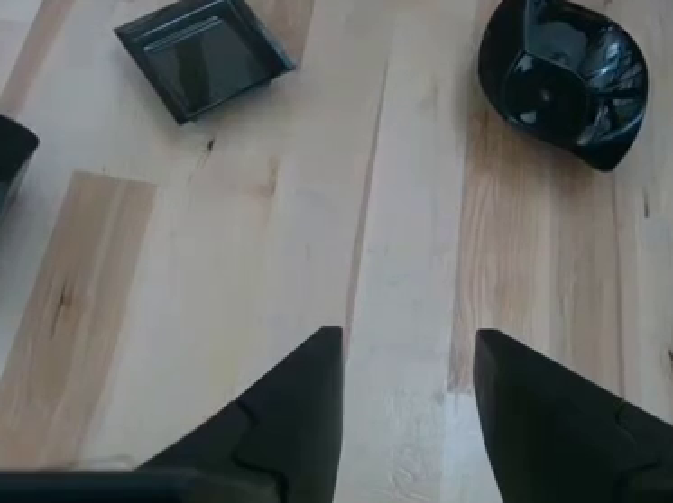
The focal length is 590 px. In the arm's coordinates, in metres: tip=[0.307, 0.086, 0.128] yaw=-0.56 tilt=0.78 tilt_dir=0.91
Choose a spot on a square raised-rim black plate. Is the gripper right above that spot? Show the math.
Square raised-rim black plate: pixel (206, 53)
Where the gripper would land: (344, 441)
Offset right in the image: about -0.071 m
Offset up in the image: about 0.177 m
Image right, in the arm's axes = (cos(yaw), sin(yaw)) = (cos(-0.56), sin(-0.56)) = (0.847, -0.531)
Image up, in the arm's axes = (-sin(yaw), cos(yaw)) = (0.531, 0.847)
Move = offset right * image right + offset up * image up = -0.071 * (0.847, -0.531) + 0.177 * (0.531, 0.847) = (0.034, 0.188) m
Target = tip + move = (0.307, 0.086) + (0.034, 0.188) = (0.341, 0.274) m
Length of the move = sqrt(0.034^2 + 0.188^2) = 0.191 m
Lined up (within 0.02 m)? 0.191 >= 0.02, so no
